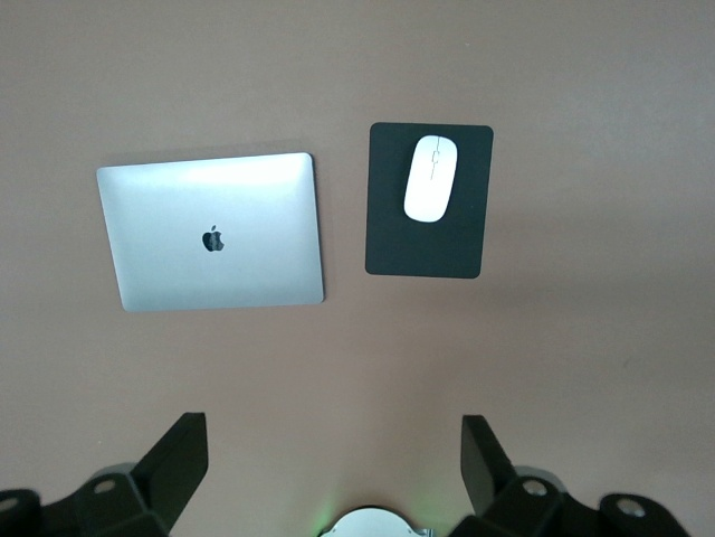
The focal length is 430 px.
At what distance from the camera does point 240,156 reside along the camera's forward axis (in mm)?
596

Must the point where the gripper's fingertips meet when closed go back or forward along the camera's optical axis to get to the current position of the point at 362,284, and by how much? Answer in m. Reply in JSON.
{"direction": "forward", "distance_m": 0.468}

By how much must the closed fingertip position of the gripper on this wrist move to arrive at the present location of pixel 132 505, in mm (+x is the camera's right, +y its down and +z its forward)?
(-41, -10, -67)

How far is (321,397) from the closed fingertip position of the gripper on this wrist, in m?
0.533

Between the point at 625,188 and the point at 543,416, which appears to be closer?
the point at 625,188

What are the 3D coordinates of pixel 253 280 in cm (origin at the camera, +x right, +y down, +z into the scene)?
(-15.7, 1.0, 62.8)

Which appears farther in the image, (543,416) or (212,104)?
(543,416)

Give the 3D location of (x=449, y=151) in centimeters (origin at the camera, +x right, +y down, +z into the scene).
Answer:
(11.5, -15.8, 56.1)

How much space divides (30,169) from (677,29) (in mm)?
885

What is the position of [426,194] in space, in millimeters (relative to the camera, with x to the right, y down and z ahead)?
(86, -105, 574)

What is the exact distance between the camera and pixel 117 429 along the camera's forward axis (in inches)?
27.83

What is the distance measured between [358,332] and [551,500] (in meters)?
0.553

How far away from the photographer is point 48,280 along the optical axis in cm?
65.1

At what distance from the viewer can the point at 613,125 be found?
567 mm

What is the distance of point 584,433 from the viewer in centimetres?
67.4

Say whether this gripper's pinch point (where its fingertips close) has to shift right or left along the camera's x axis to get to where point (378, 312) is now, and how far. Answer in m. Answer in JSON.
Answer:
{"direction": "right", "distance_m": 0.036}

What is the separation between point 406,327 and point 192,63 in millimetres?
468

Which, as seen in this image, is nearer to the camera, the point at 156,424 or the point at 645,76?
the point at 645,76

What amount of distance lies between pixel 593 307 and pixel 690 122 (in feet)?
0.889

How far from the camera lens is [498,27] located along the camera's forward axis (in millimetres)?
546

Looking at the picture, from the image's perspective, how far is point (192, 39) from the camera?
56.5 cm

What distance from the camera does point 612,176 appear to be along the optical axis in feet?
1.908

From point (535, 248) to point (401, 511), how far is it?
0.483 meters

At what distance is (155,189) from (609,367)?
71.0 centimetres

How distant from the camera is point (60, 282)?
651 millimetres
